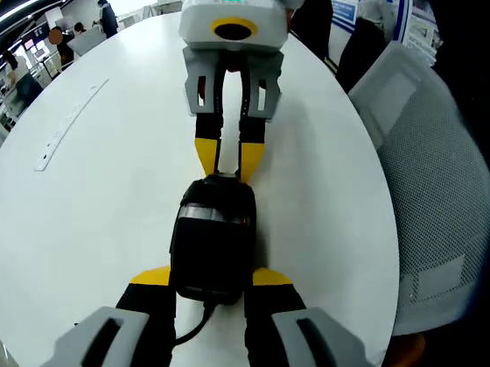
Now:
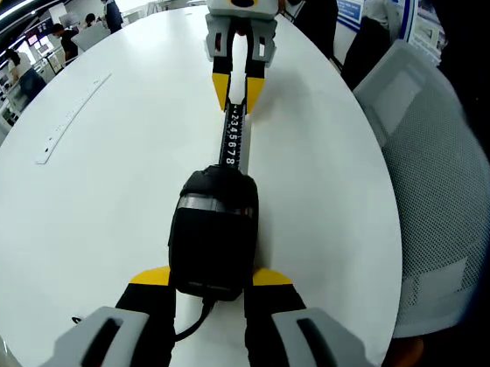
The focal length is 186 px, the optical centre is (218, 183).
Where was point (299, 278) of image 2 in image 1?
[299, 279]
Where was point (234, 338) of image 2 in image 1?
[235, 344]
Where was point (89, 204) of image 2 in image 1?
[88, 211]
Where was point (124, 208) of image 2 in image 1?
[123, 214]
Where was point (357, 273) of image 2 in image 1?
[356, 273]
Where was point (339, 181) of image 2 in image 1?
[336, 183]
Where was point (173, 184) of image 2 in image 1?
[171, 190]
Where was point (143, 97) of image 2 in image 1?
[139, 103]
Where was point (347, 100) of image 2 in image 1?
[343, 101]
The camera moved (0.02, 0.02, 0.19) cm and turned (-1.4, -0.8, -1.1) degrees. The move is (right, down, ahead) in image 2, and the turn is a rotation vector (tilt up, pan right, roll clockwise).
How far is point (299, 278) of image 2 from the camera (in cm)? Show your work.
Same point in image 1: (299, 279)
Lens distortion: too large to triangulate
Depth ≈ 13.9 cm
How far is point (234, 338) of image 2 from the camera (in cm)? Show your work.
Same point in image 1: (235, 344)
Lens distortion: too large to triangulate
Depth ≈ 11.7 cm
